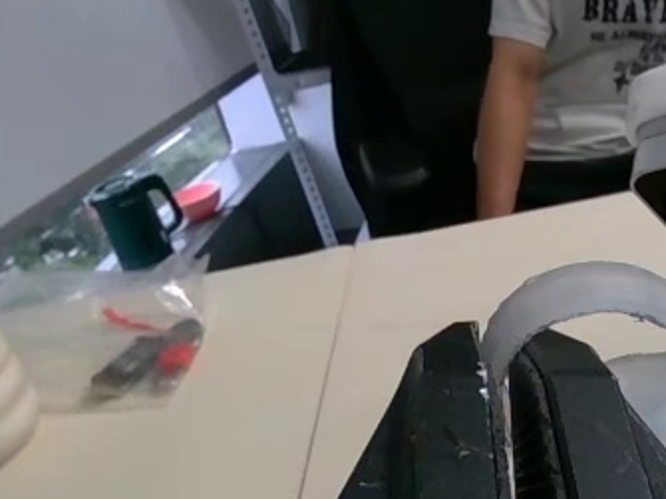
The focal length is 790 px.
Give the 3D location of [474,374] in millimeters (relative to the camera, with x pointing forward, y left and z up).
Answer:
(81, -15, -13)

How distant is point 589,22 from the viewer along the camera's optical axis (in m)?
1.049

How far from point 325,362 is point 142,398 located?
5.08 inches

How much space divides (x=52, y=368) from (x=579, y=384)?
553 mm

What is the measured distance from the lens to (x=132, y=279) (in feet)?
2.139

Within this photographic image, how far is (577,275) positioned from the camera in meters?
0.094

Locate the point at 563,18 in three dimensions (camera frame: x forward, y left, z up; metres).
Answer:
(1.058, -0.314, 0.315)

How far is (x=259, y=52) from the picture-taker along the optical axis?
1608 mm

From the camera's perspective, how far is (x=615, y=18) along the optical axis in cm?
103.7

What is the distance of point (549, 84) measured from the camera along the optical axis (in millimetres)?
1106

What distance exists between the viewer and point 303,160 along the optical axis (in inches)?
69.83

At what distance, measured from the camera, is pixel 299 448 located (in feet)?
1.512

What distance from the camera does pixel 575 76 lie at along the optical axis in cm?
108.8

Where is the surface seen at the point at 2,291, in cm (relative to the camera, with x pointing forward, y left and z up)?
(63.5, 25.3, -3.3)
